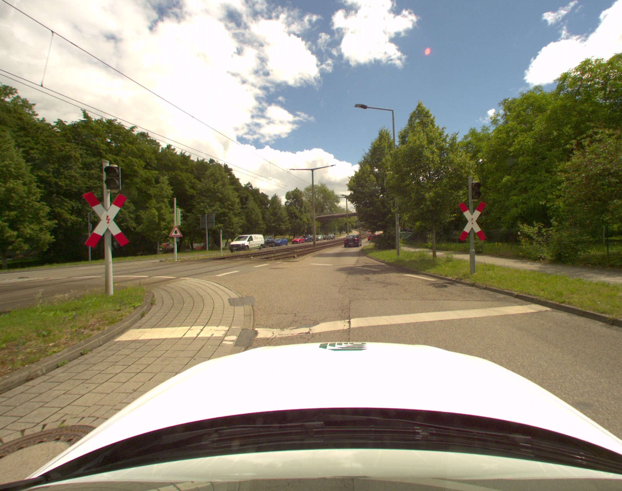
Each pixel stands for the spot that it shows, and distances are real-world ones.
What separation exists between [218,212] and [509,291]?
34.5m

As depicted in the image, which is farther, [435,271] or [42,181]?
[42,181]

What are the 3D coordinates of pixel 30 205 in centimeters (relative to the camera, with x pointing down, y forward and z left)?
(-252, 2006, 1759)

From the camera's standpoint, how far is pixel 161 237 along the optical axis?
93.0 feet

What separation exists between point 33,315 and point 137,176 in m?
31.8

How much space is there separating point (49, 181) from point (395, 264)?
26.3 m

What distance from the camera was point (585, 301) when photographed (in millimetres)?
5114

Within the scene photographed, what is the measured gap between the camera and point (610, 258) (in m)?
8.26

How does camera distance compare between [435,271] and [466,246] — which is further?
[466,246]

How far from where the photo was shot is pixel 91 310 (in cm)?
590

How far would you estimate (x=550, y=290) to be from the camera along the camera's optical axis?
19.4 ft

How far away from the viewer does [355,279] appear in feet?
30.9

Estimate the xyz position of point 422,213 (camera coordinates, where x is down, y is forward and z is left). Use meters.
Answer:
(-1.41, 12.34, -5.02)

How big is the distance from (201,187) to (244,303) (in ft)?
110

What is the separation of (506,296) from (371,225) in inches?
608

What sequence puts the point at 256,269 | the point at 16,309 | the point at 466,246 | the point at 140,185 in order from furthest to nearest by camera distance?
the point at 140,185
the point at 466,246
the point at 256,269
the point at 16,309

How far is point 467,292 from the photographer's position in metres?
7.05

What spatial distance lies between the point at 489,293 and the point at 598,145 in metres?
6.49

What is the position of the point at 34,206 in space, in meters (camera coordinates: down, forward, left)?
(-2.53, 20.19, 17.48)

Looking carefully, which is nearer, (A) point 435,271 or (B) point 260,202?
(A) point 435,271

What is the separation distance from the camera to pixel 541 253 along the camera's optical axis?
34.1 ft

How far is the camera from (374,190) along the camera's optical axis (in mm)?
21056

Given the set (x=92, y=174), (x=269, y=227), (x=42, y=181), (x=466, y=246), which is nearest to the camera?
(x=466, y=246)
